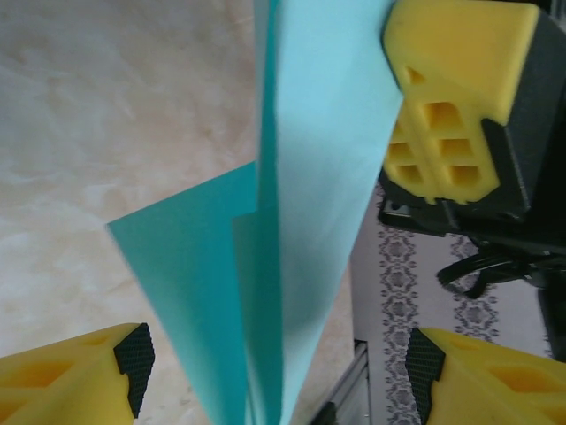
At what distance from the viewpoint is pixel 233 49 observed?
0.355 m

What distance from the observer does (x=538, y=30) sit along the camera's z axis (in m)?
0.092

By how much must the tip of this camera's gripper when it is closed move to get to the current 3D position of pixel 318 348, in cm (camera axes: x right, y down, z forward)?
(6.0, 16.1, 41.7)

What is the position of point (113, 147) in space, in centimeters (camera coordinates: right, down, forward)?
(-10.8, -4.5, 22.9)

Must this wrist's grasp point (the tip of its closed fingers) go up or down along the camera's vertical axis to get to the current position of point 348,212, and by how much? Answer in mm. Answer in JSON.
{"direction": "up", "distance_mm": 35}

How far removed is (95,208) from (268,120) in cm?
17.9

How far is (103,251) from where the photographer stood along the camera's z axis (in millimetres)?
219

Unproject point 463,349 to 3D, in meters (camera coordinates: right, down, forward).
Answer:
(0.041, 0.029, 0.076)

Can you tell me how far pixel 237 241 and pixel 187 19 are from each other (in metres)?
0.279

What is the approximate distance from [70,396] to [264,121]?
6.5 centimetres

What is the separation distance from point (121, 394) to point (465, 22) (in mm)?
126

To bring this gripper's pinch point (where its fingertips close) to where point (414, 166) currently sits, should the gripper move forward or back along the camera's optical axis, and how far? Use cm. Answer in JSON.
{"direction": "forward", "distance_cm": 3.4}

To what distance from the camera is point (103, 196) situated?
0.221m

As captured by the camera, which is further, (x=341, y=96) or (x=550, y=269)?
(x=550, y=269)

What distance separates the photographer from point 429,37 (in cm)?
9.1

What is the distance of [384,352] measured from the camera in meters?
0.704

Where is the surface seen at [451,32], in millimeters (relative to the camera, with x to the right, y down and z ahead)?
(46, -48, 91)

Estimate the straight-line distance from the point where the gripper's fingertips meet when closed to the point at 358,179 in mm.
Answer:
49

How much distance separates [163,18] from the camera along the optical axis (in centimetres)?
27.2

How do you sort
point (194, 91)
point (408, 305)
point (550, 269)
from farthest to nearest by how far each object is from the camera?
1. point (408, 305)
2. point (194, 91)
3. point (550, 269)

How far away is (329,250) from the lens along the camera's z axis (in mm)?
95

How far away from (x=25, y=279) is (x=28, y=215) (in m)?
0.033

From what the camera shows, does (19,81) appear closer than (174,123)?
Yes

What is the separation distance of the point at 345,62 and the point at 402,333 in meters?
0.695

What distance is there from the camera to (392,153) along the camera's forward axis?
12.7 cm

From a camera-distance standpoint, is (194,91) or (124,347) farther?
(194,91)

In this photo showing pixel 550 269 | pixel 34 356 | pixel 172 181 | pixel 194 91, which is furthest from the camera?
pixel 194 91
